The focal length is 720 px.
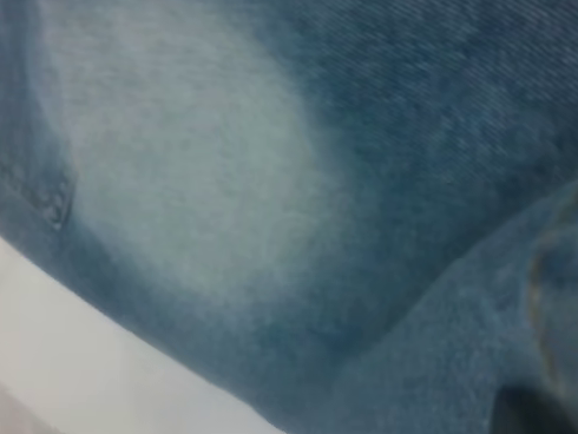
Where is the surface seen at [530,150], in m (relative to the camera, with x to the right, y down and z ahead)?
(0.050, -0.014, 0.151)

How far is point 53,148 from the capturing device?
11.01 inches

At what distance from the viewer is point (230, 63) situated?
0.623ft

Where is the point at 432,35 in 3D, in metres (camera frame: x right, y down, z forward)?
(0.031, -0.039, 0.157)

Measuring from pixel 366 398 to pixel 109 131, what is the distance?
115mm

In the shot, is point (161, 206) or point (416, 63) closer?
point (416, 63)

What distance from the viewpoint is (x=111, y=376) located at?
1.014 feet

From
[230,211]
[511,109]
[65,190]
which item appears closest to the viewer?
[511,109]

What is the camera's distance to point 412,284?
18.0 cm

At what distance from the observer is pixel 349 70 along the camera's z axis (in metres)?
0.170

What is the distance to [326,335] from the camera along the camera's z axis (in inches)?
7.86

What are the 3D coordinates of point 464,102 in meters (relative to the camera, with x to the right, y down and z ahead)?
(0.038, -0.025, 0.157)

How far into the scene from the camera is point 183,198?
8.59 inches

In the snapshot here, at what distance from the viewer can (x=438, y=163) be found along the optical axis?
0.165 m

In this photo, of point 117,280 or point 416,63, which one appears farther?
point 117,280

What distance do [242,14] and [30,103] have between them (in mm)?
149

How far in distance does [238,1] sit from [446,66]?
0.186 ft

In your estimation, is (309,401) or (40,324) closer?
(309,401)

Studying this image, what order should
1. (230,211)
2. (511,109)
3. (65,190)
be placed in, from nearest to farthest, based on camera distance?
(511,109) → (230,211) → (65,190)

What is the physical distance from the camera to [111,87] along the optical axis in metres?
0.220

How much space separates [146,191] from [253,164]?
4.7 cm

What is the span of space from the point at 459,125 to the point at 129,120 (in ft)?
0.348

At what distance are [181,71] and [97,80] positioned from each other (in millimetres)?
37
